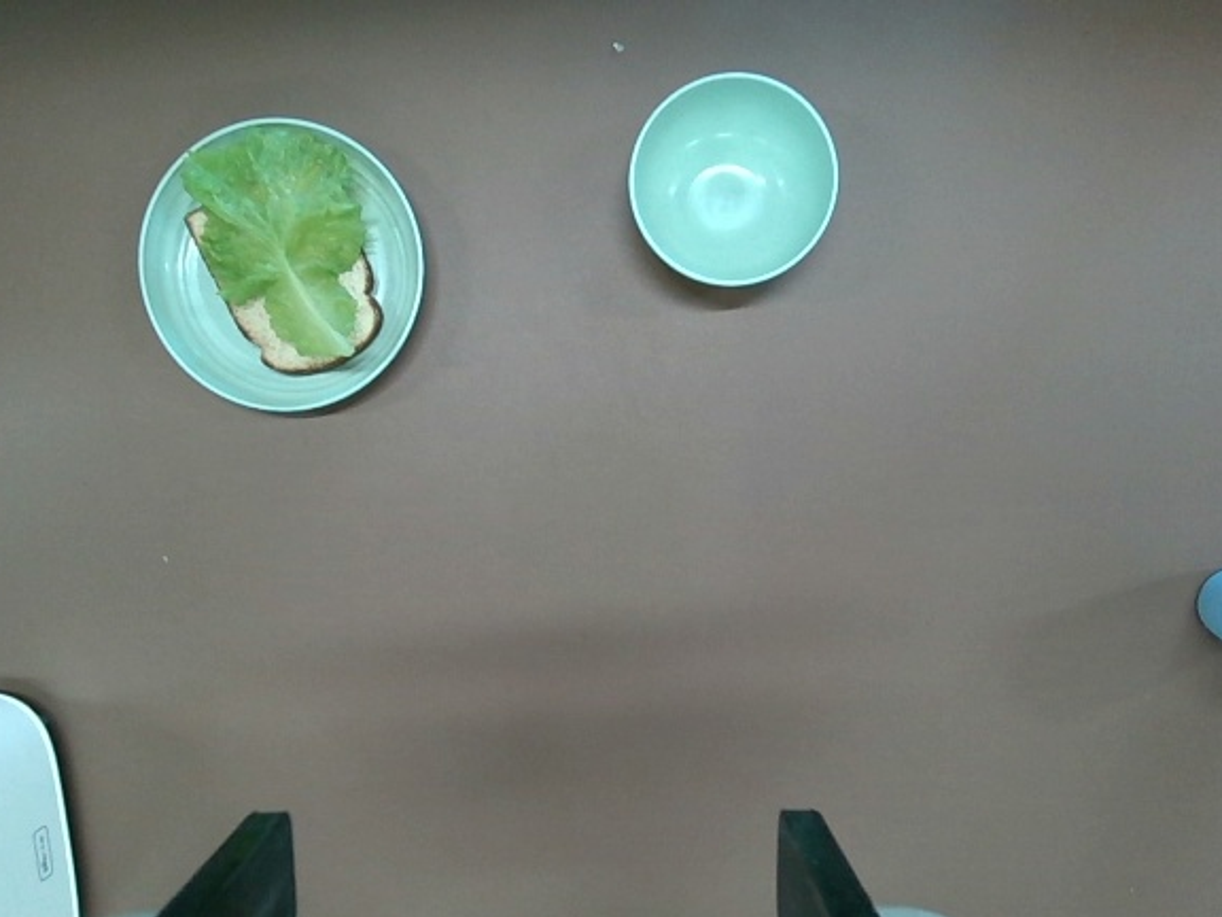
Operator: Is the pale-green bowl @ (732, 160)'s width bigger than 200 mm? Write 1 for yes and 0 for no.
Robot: 0
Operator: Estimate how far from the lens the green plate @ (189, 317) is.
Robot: 582 mm
